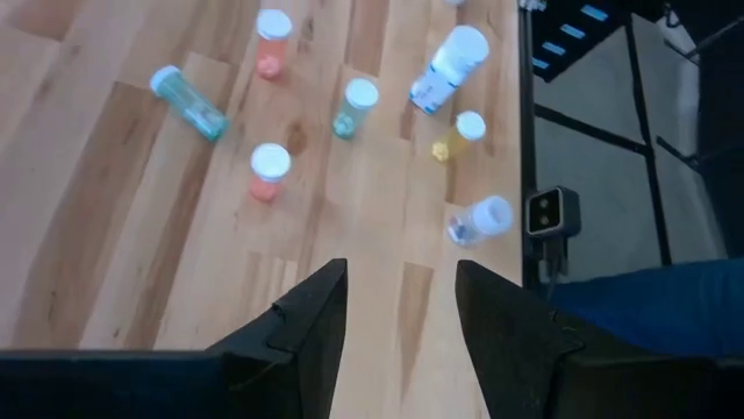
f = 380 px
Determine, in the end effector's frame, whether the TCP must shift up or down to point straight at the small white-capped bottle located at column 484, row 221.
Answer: Go down.
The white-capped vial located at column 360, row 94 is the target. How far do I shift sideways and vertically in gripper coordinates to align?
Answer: The gripper should go 22 millimeters to the left and 41 millimeters up.
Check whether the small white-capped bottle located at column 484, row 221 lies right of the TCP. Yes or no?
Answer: yes
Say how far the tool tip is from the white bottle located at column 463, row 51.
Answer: Approximately 294 millimeters.
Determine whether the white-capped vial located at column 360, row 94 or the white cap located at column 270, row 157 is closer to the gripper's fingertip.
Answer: The answer is the white cap.
